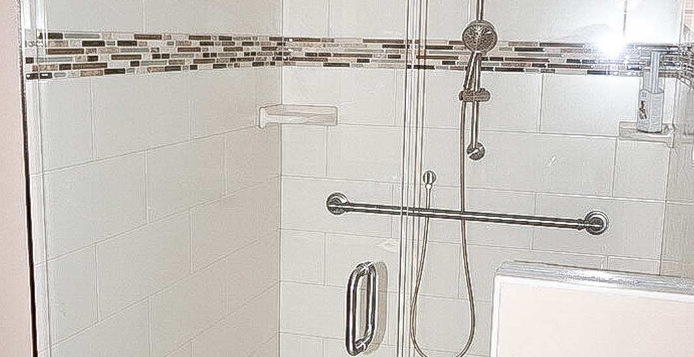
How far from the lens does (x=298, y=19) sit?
2.44m

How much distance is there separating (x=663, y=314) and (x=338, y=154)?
1.43 m

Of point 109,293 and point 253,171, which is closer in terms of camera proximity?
point 109,293

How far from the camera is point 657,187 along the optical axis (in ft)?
7.07

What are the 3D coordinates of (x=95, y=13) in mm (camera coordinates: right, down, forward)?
(-497, -326, 1652)

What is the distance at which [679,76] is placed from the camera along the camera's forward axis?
80.5 inches

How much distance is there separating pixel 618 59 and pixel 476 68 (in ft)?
1.20

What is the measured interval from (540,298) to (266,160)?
138 centimetres

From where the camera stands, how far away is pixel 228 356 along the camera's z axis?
2.32m

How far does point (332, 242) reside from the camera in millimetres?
2490

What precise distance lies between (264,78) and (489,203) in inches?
28.6

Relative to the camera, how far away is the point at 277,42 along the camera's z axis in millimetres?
2422

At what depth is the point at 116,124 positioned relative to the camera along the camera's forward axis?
5.72 feet

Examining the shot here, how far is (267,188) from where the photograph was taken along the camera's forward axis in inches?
96.0

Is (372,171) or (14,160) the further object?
(372,171)

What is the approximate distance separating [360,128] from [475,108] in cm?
35

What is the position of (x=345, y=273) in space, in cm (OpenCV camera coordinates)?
(-1, 28, 249)

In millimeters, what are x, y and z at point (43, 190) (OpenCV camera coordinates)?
(-587, 23, 1619)

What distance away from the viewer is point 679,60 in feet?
6.73

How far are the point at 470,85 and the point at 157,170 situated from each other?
2.90 feet

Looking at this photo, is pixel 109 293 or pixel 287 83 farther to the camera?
pixel 287 83
